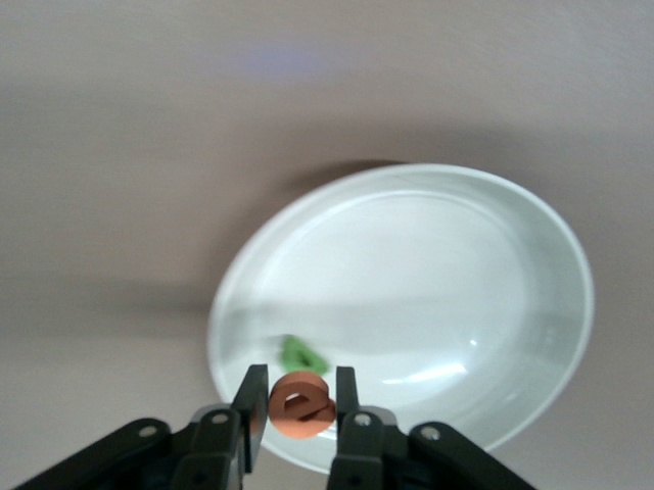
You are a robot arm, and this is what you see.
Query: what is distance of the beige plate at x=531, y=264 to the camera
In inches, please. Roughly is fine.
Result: It's roughly 8 inches from the lens.
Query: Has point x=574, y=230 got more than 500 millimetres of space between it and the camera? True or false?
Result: false
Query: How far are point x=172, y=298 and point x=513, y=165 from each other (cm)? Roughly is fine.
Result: ~19 centimetres
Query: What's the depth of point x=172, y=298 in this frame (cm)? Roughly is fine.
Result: Looks like 21 centimetres.
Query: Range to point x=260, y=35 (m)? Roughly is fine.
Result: It's roughly 0.16 metres from the lens.
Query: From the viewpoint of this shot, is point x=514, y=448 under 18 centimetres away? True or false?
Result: false
